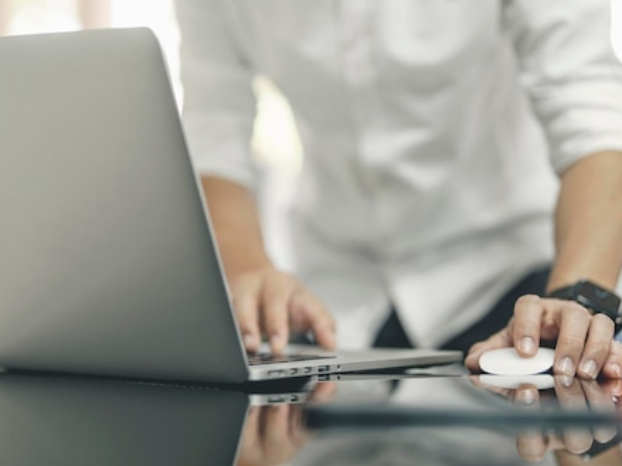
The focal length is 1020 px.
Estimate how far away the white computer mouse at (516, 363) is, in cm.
79.4
